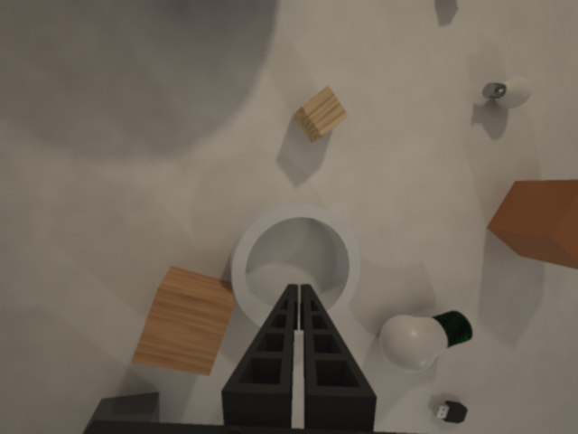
Align with the point at (x=253, y=205): left or right? Tell me briefly.
Answer:
Left.
In the wrist view, how should the gripper be shifted to sit in line with the bulb seen at (x=422, y=338) (millimetres)? Tell me briefly.
Answer:
Move the gripper 93mm right and 55mm down.
What's the z-distance of the USB stick from the camera (millimetres)? Tell me briefly.
Answer:
264mm from the camera.
How far is the fingertip position from the block seen at (x=540, y=221) (millimetres)? Tell me briefly.
Answer:
The block seen at (x=540, y=221) is 211mm away.
how much sideways and how much vertical for the gripper to target the USB stick
I need it in millimetres. Tell me briefly.
Answer:
That's 146mm right and 160mm down.
Left or right of the gripper: the bulb seen at (x=509, y=91)? Tell me briefly.
Answer:
The bulb seen at (x=509, y=91)? right.
Euclidean distance, fingertips → the block seen at (x=186, y=323) (millimetres)? Tell me briefly.
Answer:
It measures 66mm.
